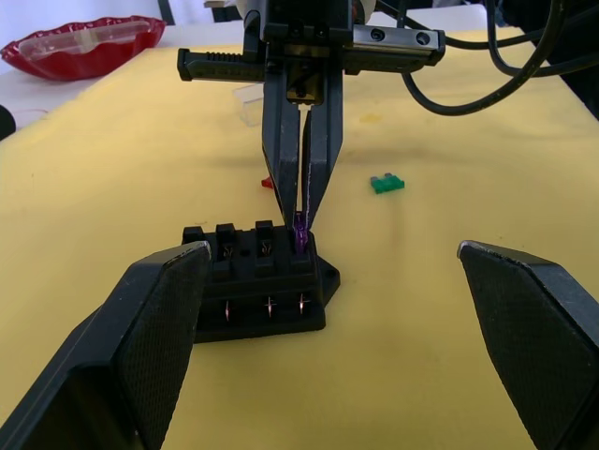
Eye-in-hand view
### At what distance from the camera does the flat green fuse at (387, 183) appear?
22.5 centimetres

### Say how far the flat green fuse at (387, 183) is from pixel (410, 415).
13.6 centimetres

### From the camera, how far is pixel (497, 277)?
8.4 centimetres

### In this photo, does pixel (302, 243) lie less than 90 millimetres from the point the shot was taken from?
No

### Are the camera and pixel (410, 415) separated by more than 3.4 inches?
Yes

